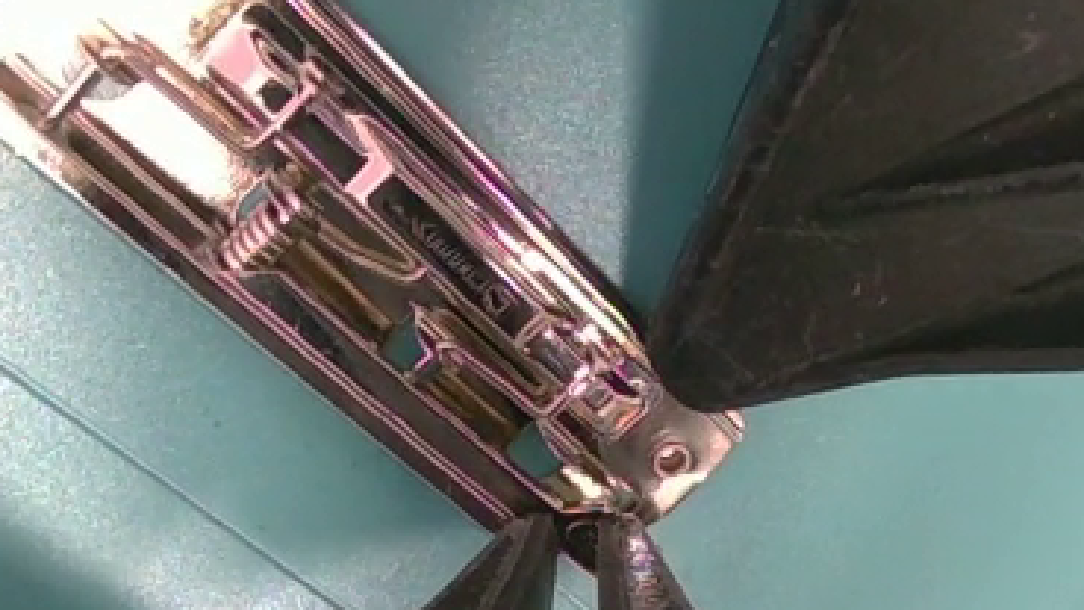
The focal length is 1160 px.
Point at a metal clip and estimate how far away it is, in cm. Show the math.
Location: (187, 78)
Endpoints: (258, 339), (462, 135)
Size in pixels = √((462 - 258)² + (339 - 135)²) = 288 px
Actual size ≈ 3.3 cm
Distance = focal length · actual size / size in pixels = 1160 · 3.3 / 288 = 13.3 cm
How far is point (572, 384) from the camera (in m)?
0.15
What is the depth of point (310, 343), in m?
0.14
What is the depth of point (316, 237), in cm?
13.1
